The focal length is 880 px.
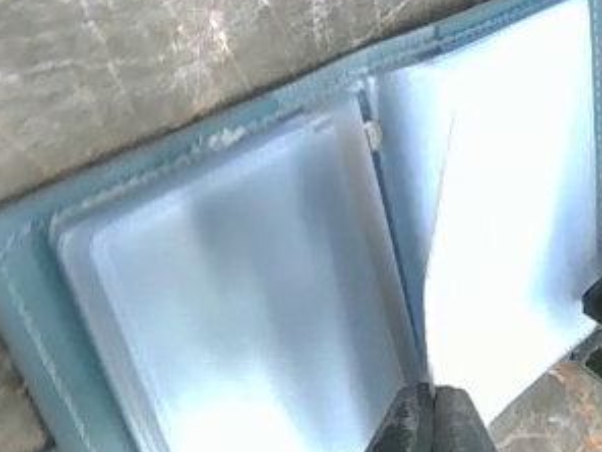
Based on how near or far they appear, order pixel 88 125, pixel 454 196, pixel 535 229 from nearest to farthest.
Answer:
1. pixel 88 125
2. pixel 454 196
3. pixel 535 229

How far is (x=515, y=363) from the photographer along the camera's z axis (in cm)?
22.6

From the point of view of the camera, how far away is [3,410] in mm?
146

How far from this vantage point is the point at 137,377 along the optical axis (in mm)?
152

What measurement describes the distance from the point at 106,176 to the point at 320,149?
1.65 inches

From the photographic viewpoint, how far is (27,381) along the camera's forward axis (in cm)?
14.6

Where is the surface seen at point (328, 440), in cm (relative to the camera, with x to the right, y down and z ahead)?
(0.6, 4.5, 18.3)

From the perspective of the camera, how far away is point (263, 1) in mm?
164

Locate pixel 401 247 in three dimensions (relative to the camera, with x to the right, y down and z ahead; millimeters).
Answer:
(22, 5, 191)

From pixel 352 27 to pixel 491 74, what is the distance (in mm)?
38

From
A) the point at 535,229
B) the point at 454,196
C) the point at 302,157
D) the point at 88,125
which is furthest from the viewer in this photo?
the point at 535,229

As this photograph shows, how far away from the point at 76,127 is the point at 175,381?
0.046 m

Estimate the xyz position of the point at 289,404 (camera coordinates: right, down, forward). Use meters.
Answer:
(-0.002, 0.035, 0.175)

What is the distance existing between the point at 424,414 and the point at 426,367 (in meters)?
0.074

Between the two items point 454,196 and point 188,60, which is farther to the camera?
point 454,196

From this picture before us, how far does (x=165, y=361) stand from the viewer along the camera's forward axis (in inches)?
6.11

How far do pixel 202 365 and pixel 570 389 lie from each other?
0.142 meters

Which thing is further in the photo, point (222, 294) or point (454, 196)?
point (454, 196)

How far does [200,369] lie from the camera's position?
0.525 feet

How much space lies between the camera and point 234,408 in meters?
0.166

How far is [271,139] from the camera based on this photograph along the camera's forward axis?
163 mm

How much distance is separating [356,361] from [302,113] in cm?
5.3

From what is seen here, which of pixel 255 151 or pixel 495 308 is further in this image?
pixel 495 308
